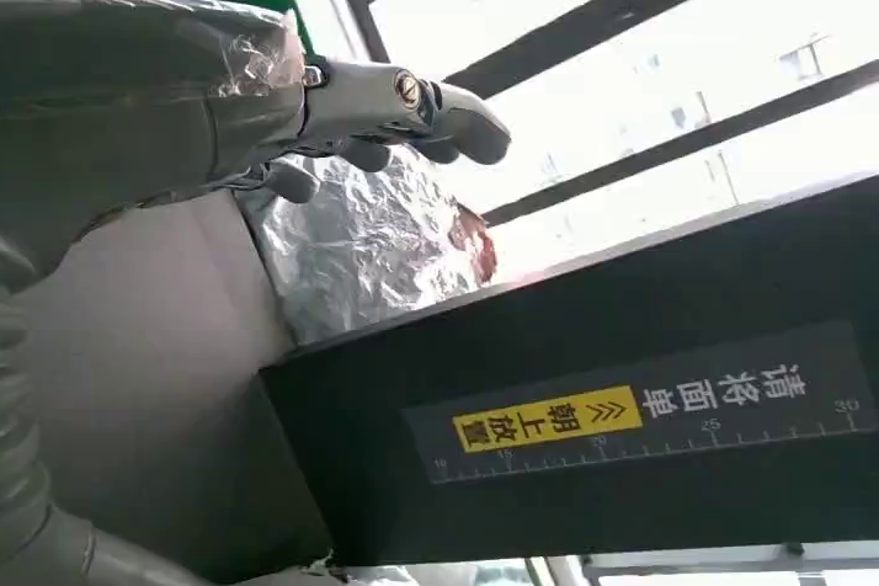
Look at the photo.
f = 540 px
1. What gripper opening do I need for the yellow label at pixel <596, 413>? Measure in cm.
2.0 cm
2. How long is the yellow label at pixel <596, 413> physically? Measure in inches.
3.4 in
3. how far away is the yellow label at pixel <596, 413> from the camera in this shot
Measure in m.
0.239 m
